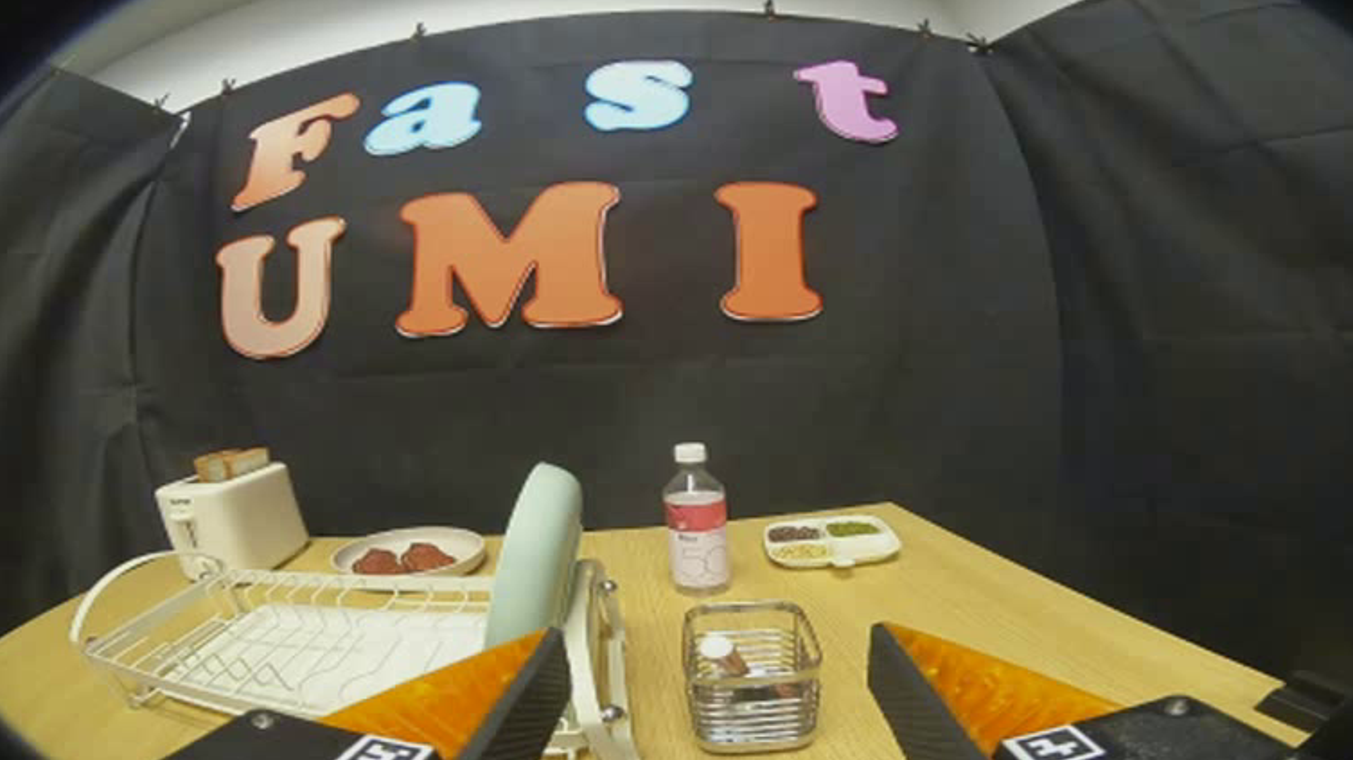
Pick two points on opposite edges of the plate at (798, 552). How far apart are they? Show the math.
True span ≈ 16.5 cm
Edges: (764, 540), (899, 540)
Span in pixels = 899 - 764 = 135 px
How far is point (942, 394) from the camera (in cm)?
89.9
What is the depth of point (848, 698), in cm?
36.2
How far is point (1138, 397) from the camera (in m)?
0.71
